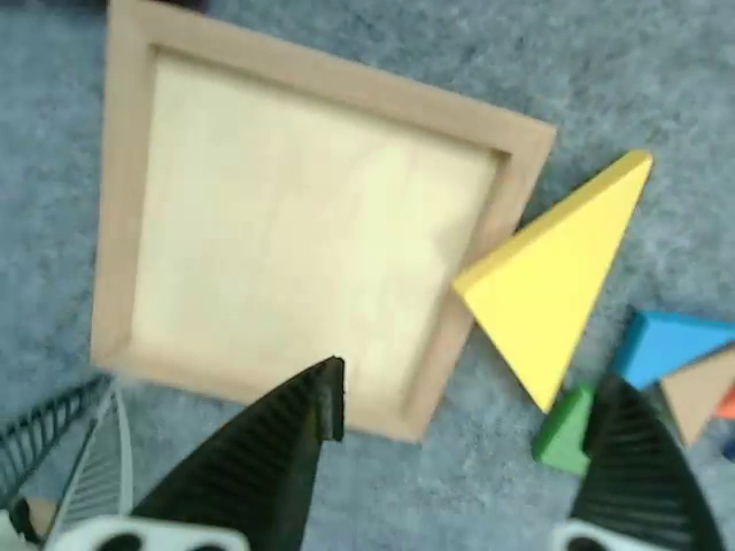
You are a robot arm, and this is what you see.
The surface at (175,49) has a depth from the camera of fourteen centimetres.
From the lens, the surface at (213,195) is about sixteen centimetres away.
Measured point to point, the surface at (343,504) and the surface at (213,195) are fourteen centimetres apart.
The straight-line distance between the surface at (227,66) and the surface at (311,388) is nine centimetres.
